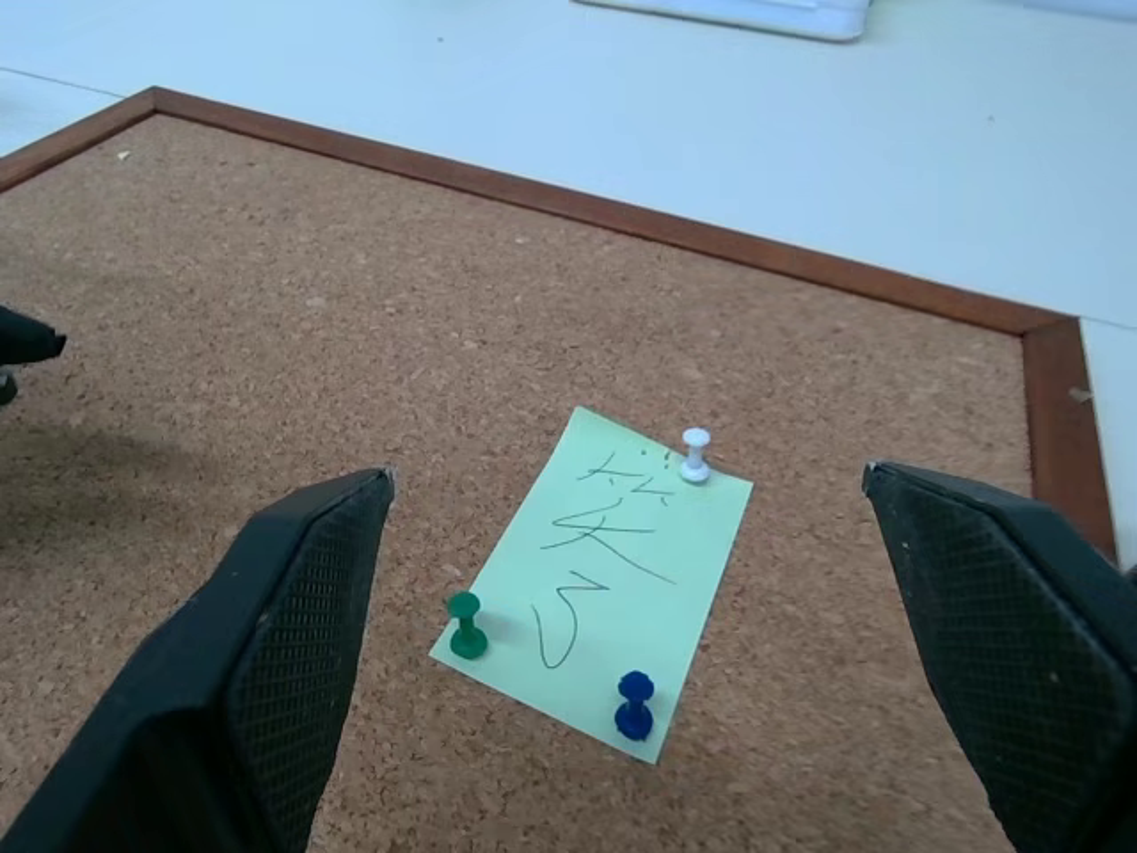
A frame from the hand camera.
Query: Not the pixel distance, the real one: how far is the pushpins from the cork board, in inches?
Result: about 4.6 inches
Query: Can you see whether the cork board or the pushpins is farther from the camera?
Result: the cork board
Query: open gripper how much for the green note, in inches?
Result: about 1.9 inches
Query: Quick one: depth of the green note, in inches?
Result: about 6.2 inches
